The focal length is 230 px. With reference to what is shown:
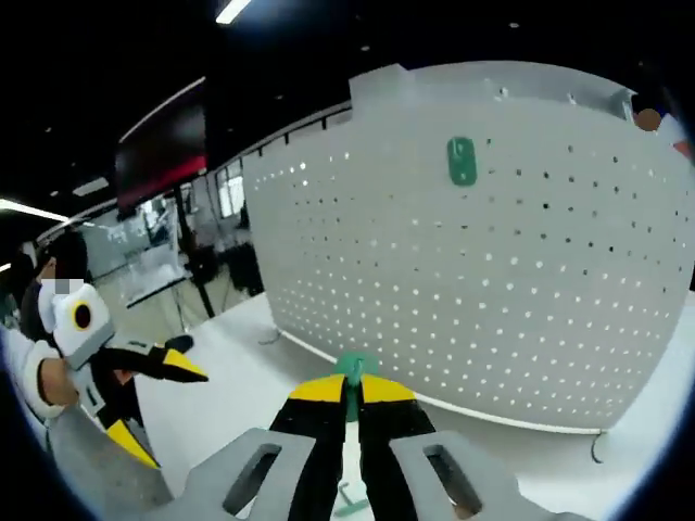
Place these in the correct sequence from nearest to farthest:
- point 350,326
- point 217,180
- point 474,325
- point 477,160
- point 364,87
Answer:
point 477,160, point 474,325, point 350,326, point 364,87, point 217,180

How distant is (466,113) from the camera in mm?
148

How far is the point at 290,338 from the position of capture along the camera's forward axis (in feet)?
1.579

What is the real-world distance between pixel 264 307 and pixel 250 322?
8.3cm

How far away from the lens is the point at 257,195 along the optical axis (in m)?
0.381

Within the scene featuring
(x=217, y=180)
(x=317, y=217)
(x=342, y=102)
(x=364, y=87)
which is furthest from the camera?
(x=217, y=180)

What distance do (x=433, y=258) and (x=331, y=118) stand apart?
3980mm

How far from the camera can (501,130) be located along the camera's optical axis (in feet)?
0.445

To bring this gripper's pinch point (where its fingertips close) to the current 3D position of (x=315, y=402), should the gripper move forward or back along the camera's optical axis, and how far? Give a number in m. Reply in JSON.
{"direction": "back", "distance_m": 0.051}

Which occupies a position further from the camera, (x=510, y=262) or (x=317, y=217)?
(x=317, y=217)

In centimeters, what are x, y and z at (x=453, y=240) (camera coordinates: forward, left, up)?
(20.3, -9.7, 2.7)

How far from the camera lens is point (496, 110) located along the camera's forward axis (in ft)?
0.424

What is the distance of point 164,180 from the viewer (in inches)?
20.94

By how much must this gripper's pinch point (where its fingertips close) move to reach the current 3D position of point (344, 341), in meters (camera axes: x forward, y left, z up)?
(0.234, 0.022, -0.062)

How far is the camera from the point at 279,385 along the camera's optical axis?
1.150 feet

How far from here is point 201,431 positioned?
238 mm

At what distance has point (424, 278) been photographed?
0.775 ft

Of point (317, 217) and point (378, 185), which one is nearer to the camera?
point (378, 185)

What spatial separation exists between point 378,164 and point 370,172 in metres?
0.013

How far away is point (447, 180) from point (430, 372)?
237mm

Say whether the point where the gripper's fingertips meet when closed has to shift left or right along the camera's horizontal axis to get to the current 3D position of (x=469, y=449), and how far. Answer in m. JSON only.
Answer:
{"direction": "right", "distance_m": 0.024}

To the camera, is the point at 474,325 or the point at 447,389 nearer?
the point at 474,325

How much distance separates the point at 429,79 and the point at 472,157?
2803 mm

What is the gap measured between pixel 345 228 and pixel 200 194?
497.3 centimetres

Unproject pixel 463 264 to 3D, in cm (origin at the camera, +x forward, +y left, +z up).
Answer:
(20.4, -10.7, 0.5)

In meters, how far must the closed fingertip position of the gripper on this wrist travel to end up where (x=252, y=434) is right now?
0.087

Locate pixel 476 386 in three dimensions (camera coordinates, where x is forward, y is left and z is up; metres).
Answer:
(0.233, -0.158, -0.149)
